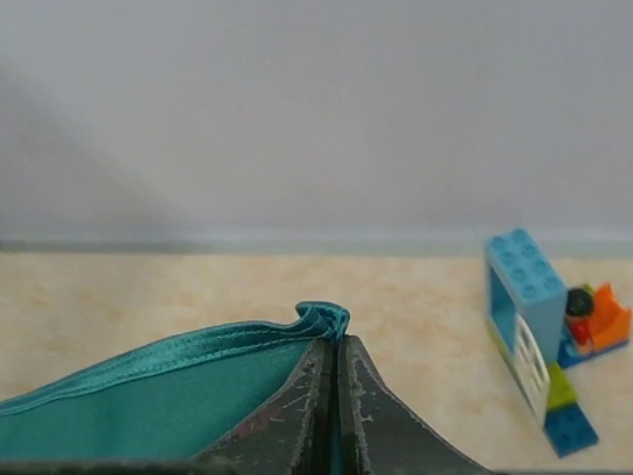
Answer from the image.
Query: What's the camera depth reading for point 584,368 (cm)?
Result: Around 46.2 centimeters.
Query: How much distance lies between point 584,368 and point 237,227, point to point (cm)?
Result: About 39.8 centimeters apart.
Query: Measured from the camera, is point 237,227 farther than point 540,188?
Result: yep
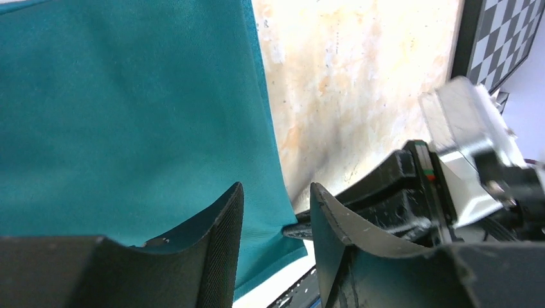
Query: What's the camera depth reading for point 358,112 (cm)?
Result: Around 26.6 centimeters.
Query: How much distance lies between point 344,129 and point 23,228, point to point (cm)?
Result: About 23.1 centimeters apart.
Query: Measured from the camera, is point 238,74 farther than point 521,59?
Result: nope
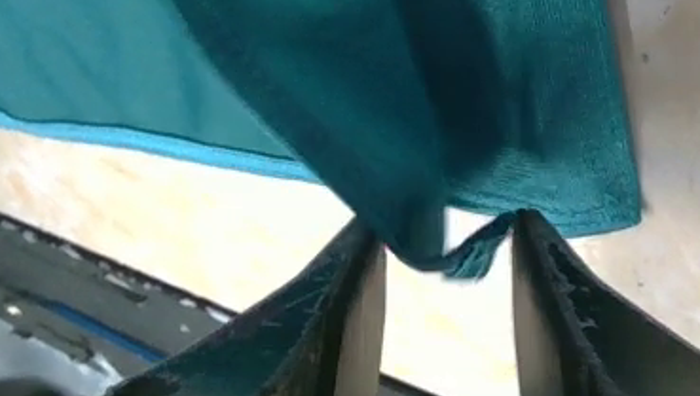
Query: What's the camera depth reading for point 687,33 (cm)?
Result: Around 11.8 centimeters.
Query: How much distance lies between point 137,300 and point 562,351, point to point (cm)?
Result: About 31.4 centimeters apart.
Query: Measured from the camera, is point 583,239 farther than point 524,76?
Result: yep
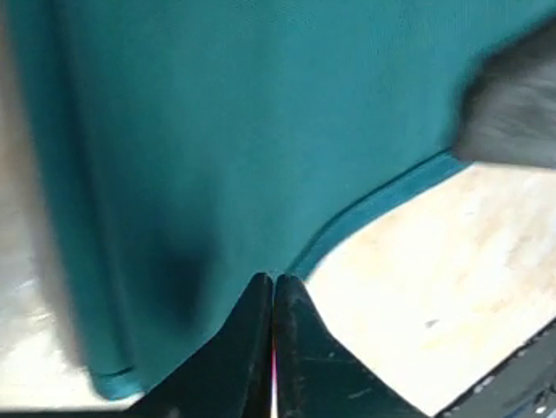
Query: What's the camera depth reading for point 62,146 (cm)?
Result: Around 12.7 centimeters.
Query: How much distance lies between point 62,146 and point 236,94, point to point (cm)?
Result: About 4.1 centimeters apart.
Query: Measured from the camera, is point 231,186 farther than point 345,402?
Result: yep
